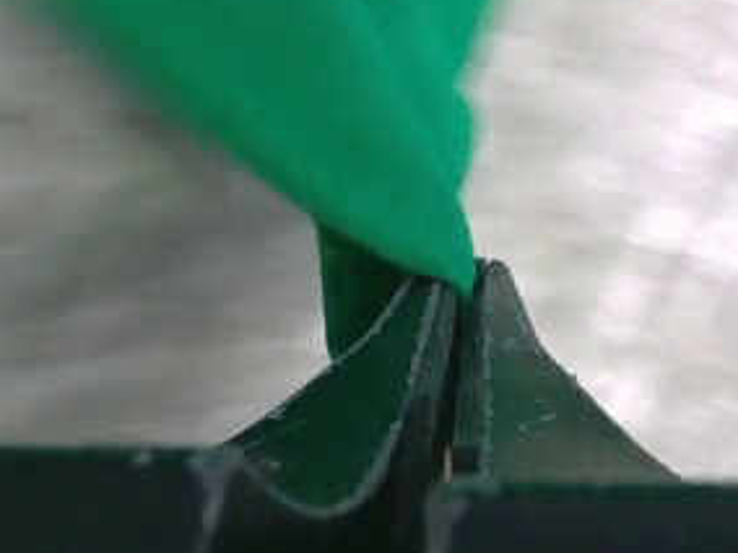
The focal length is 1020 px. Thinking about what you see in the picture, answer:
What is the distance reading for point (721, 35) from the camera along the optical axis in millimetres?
252

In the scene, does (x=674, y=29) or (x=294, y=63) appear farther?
(x=674, y=29)

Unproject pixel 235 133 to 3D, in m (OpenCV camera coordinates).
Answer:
(-0.024, -0.027, 0.191)

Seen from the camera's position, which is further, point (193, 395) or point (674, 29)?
point (674, 29)

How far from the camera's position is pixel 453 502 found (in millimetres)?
35

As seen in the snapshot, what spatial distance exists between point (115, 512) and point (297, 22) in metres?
0.163

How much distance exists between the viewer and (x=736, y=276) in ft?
0.945

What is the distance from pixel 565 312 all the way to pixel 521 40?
0.073 meters

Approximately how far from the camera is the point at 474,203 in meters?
0.228

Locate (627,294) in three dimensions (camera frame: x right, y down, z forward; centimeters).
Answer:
(6.9, 0.5, 26.6)

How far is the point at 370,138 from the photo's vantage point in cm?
20.1

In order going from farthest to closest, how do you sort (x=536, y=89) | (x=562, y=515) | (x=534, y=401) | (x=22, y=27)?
(x=536, y=89), (x=22, y=27), (x=534, y=401), (x=562, y=515)

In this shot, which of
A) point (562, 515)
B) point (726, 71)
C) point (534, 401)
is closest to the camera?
point (562, 515)

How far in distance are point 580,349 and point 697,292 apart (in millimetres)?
44

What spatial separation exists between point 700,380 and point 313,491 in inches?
9.69

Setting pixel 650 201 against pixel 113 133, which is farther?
pixel 650 201

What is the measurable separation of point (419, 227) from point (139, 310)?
5.4cm

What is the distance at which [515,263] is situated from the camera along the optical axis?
241 millimetres

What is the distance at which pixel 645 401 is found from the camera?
0.284 metres

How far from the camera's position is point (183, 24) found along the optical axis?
181mm

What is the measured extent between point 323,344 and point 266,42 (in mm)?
66

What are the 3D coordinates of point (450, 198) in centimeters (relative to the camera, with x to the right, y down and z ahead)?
(1.7, -1.6, 21.2)

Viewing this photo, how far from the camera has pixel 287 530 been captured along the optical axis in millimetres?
45
